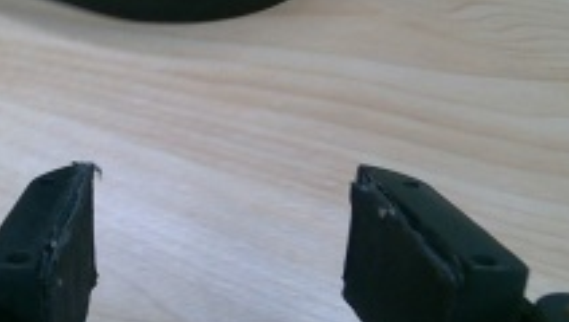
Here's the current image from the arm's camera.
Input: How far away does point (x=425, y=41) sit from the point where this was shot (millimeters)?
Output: 220 millimeters.
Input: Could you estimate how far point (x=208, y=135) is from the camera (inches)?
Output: 7.1 inches.
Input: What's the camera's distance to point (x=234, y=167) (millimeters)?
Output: 174 millimeters.
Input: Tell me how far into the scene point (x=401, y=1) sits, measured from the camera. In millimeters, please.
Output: 232 millimeters.
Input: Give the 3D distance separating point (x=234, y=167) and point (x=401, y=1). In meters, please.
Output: 0.102 meters.
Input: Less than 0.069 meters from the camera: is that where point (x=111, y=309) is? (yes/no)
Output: No.
